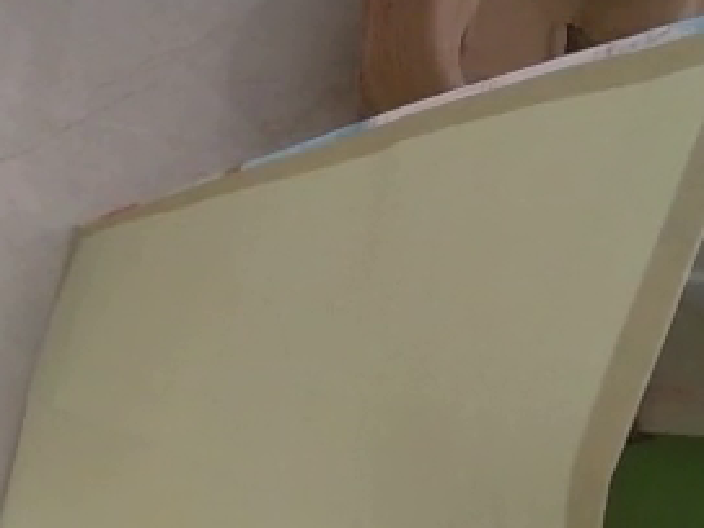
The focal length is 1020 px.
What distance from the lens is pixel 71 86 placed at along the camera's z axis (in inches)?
12.69

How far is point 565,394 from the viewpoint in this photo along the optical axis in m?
0.084

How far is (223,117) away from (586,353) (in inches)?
10.86

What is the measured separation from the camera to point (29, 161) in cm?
31.5

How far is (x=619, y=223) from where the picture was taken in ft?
0.277

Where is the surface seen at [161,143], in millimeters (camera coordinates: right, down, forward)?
(-64, -40, 335)

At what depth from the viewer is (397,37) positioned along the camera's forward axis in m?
0.302

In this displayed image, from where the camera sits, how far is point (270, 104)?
355 millimetres

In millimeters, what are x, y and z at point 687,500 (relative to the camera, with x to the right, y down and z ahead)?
(74, 53, 234)

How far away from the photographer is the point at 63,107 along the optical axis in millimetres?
321

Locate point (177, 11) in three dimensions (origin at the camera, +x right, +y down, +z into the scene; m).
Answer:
(-0.059, -0.086, 0.340)

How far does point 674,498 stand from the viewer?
0.237m

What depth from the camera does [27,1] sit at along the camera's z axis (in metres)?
0.317
